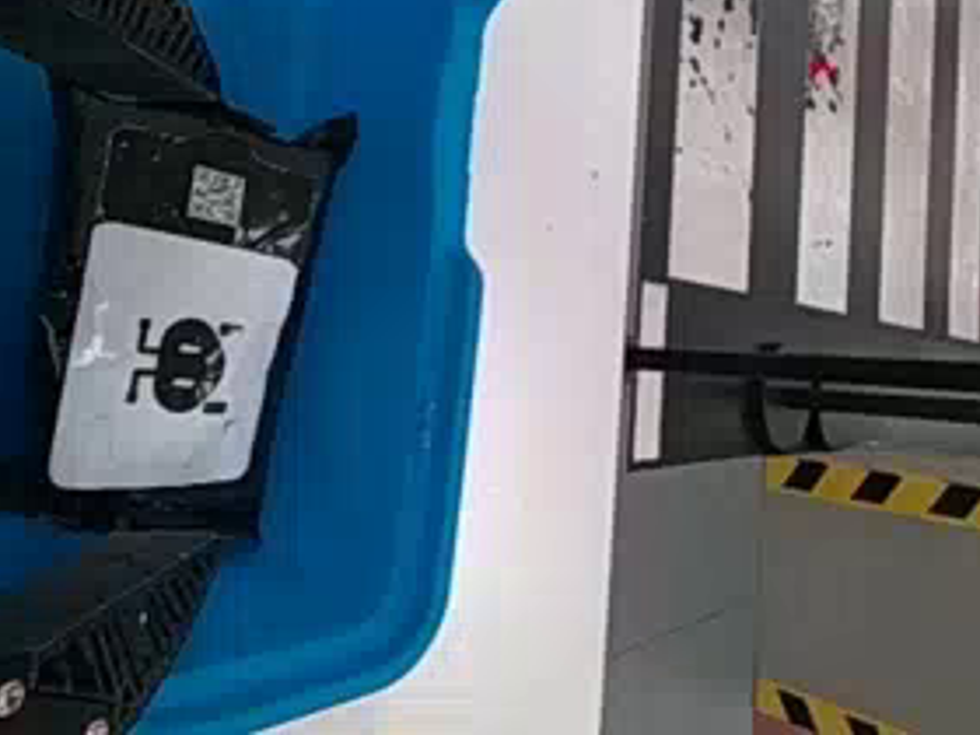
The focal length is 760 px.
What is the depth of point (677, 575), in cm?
188.2
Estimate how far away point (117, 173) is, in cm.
18.6
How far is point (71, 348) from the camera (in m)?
0.182
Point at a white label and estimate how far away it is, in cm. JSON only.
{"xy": [183, 302], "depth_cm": 19.8}
